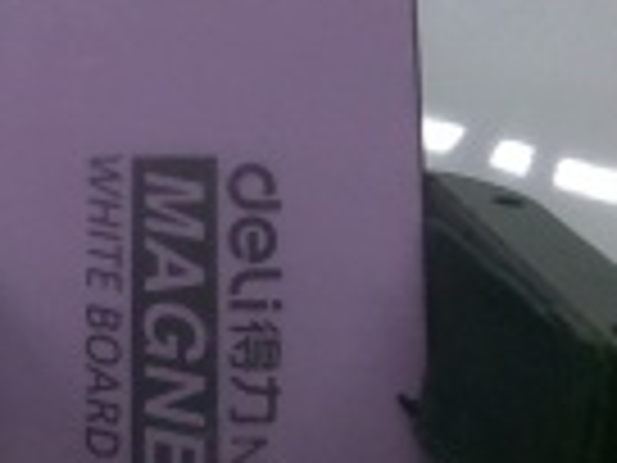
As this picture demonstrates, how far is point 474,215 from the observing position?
91mm

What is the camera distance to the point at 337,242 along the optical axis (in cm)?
9.1

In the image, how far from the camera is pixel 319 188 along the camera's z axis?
0.091m

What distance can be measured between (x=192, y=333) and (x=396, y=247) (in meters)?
0.020

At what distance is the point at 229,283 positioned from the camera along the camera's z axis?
0.291ft

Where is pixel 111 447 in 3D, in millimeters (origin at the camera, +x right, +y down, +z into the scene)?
(-17, 19, 86)

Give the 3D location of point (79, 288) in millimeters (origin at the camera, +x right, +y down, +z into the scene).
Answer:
(-20, 5, 86)

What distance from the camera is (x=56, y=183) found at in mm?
85

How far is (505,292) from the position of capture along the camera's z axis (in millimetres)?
82

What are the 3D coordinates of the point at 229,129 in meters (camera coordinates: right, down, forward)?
(-0.007, -0.009, 0.089)

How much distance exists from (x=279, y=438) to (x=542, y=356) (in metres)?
0.024

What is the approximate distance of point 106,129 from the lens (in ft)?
0.283

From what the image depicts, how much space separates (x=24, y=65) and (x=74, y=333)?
2.4cm

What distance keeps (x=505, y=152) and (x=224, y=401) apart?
88 mm

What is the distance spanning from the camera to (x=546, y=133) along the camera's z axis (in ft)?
0.532

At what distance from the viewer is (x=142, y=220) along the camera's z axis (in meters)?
0.087
